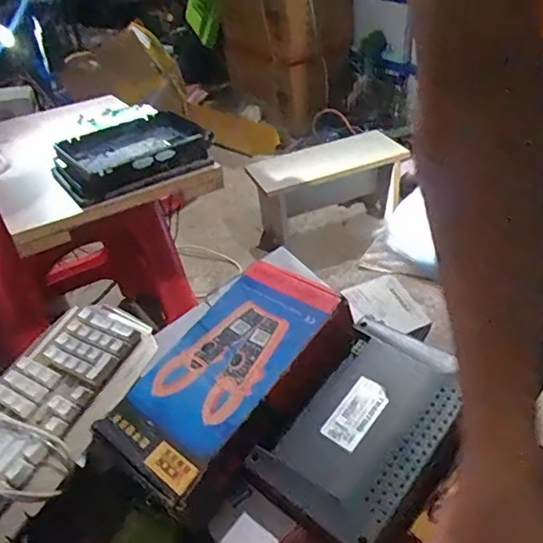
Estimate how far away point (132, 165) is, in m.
0.752
